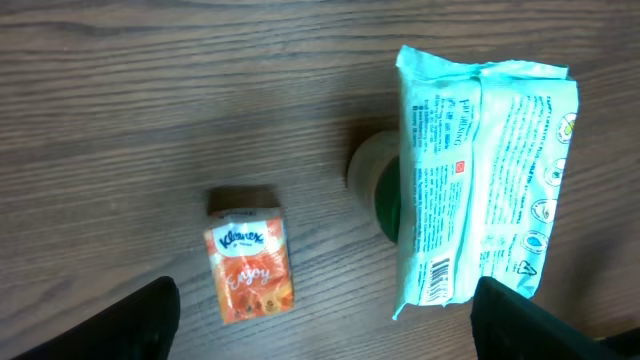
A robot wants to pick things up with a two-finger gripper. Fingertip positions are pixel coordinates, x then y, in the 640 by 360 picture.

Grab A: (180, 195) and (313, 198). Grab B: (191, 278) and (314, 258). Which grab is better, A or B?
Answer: B

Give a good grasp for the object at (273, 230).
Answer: [[200, 264], [301, 246]]

